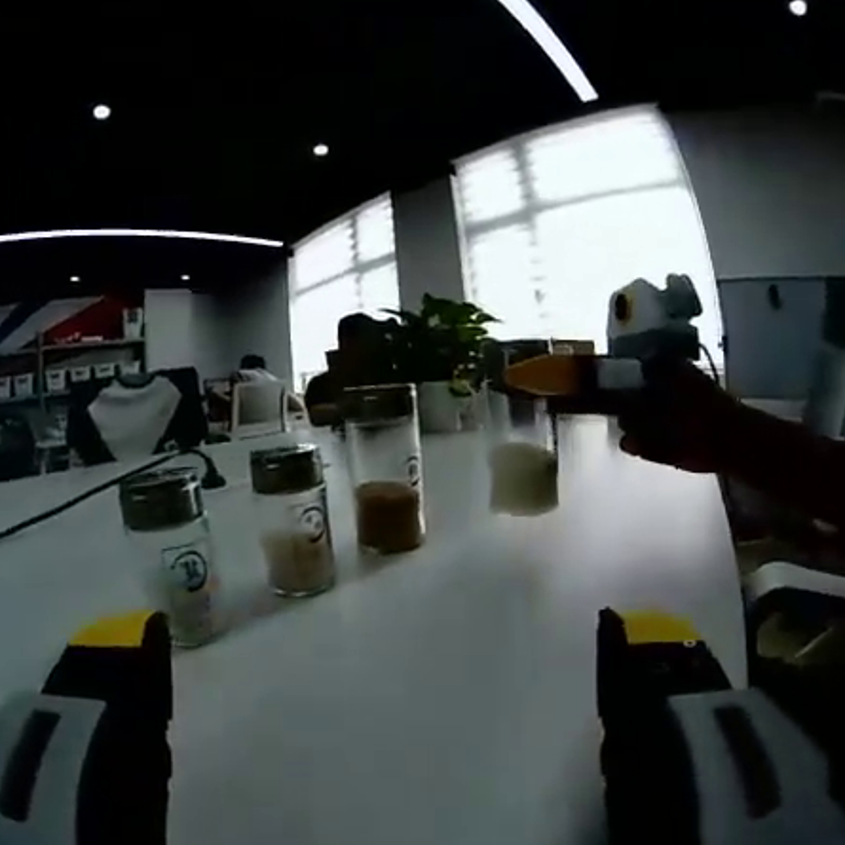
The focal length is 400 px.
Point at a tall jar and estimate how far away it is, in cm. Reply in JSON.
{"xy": [519, 428], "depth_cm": 25.4}
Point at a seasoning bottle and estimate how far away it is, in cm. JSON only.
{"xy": [380, 413], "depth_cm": 27.4}
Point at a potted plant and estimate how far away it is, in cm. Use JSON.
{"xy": [439, 338], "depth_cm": 98.6}
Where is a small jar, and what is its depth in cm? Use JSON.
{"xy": [287, 471], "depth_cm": 21.9}
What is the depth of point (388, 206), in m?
3.094
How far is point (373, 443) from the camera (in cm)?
27.8
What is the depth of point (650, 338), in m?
0.243
